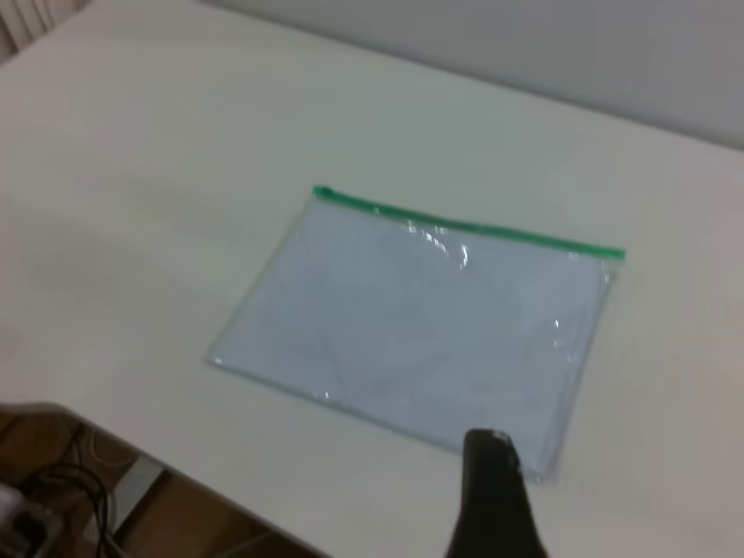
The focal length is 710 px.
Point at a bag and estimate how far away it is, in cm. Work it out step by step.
Pixel: (419, 327)
Endpoints: (274, 255), (582, 366)
Apparent size = sqrt((582 - 274)^2 + (366 - 255)^2) = 327 px
Physical size: about 30.8 cm
Distance from the camera = focal length * physical size / apparent size = 710 * 30.8 / 327 = 66.9 cm
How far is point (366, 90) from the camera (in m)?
0.856
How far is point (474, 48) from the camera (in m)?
0.845
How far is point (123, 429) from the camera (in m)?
0.604
